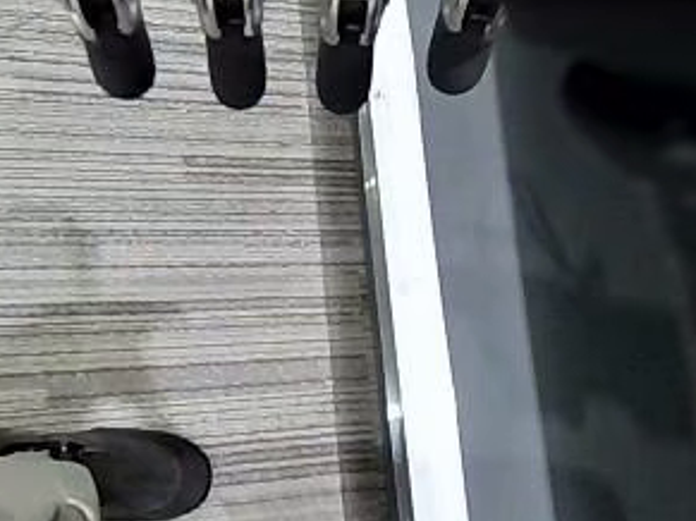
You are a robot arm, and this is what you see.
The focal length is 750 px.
The range from the camera to point (49, 197) is 567 millimeters.
From where the picture was taken, point (46, 41) is about 598 millimeters away.
Between point (178, 161) and point (398, 507), the distance is 320 millimeters.
Weighing point (620, 15) against point (41, 338) for camera distance, the nearer is point (620, 15).
The distance from the camera to point (398, 507) is 568 millimeters.
